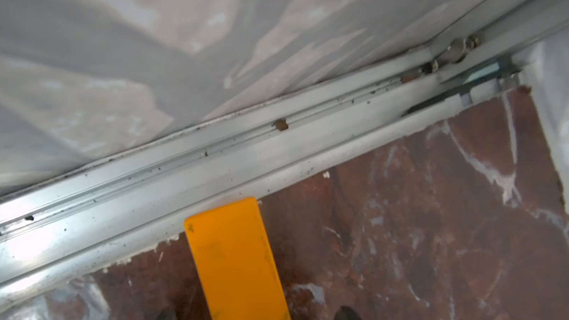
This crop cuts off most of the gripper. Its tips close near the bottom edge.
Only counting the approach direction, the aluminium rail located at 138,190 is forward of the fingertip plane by 0.06 m.
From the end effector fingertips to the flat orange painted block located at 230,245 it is 0.03 m.
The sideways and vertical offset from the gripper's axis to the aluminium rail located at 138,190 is 0.07 m left and 0.02 m up.
